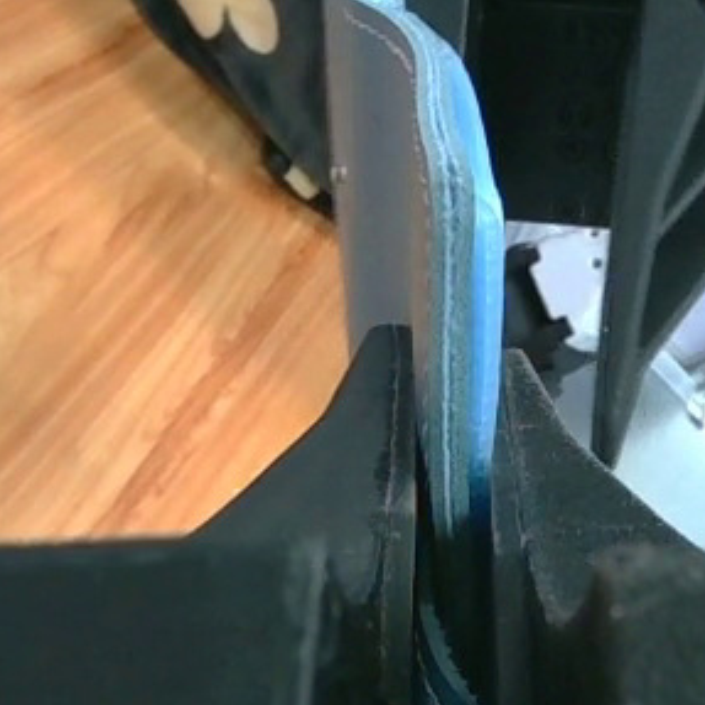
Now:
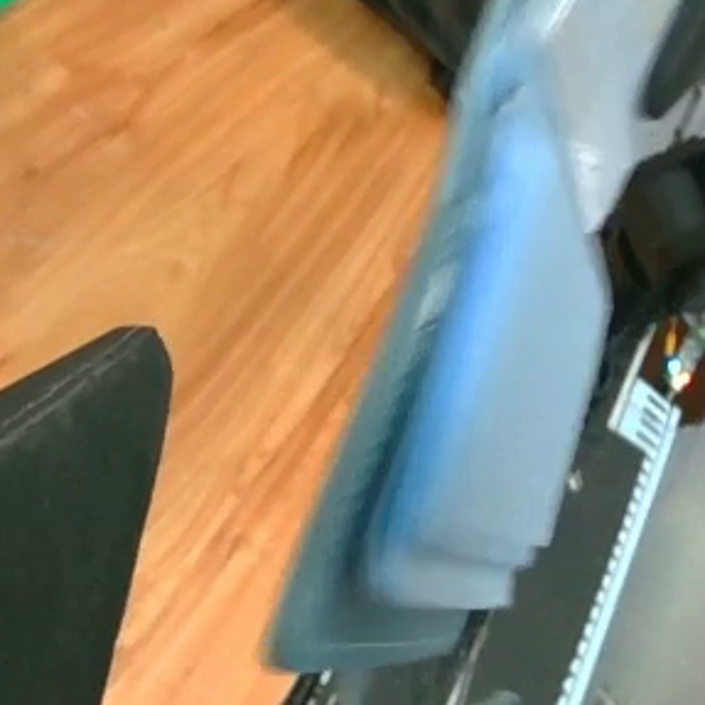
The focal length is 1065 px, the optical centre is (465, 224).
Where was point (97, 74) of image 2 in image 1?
out of view
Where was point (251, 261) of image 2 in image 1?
[63, 335]
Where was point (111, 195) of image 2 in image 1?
out of view
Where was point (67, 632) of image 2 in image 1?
on the gripper
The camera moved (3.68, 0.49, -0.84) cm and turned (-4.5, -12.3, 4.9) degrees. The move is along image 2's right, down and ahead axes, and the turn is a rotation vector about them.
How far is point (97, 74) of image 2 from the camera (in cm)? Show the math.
In image 1: out of view, so can't triangulate
Estimated depth ≈ 60.5 cm
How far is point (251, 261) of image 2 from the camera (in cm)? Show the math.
In image 1: (63, 335)
Lens distortion: small
Without the rotation = (63, 335) rotated by (4.5, 12.3, -4.9) degrees = (316, 270)
Parallax in x = 316 - 251 = 65 px
Pixels from centre = 316 - 465 = -149 px
Depth = (focal length · move right - pixels from centre · move ahead) / parallax = (1065 · 3.68 - (-149) · (-0.84)) / 65 = (3919.2 - 125.16) / 65 = 3794.04 / 65 = 58.4 cm
